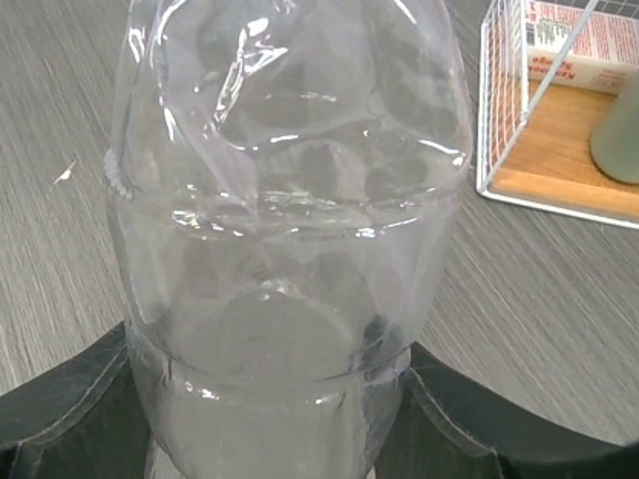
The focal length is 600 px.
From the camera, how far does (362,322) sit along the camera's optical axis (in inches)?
3.29

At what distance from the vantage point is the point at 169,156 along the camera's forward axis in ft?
0.250

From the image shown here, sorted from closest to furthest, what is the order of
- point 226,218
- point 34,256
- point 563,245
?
point 226,218 < point 34,256 < point 563,245

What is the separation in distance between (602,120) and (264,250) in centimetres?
44.3

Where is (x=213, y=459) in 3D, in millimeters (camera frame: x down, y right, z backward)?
(33, -16, -87)

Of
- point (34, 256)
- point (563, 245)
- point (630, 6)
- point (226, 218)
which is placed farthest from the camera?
point (630, 6)

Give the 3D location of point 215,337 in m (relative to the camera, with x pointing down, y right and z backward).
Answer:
(0.013, -0.014, -0.080)

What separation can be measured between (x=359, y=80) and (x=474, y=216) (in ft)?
1.229

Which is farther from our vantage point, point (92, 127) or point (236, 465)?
point (92, 127)

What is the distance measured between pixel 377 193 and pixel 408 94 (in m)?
0.015

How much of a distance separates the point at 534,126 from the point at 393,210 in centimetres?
43.6

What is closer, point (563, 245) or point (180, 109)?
point (180, 109)

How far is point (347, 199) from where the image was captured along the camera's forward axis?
79 mm

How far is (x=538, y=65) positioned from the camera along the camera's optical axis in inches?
19.42

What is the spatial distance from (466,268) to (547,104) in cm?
17.1

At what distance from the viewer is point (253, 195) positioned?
0.076 meters

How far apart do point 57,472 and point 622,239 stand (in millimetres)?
450

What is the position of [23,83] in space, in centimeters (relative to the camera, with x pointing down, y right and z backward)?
(-12.4, -23.4, -46.0)

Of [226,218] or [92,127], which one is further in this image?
[92,127]

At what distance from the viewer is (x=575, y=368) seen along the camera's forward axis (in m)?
0.387

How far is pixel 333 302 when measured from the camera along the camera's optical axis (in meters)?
0.081

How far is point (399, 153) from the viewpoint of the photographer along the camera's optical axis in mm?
84

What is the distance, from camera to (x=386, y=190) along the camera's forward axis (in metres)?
0.082
